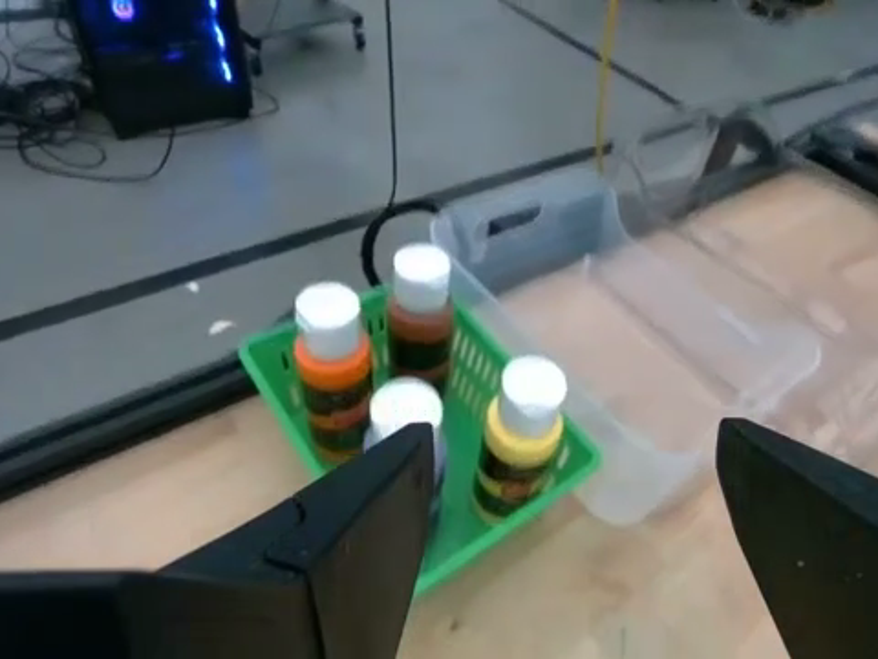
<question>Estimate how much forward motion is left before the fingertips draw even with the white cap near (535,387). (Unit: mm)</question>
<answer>124 millimetres.</answer>
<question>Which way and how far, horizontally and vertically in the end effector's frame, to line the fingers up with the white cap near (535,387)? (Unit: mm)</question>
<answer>Left by 3 millimetres, down by 47 millimetres.</answer>
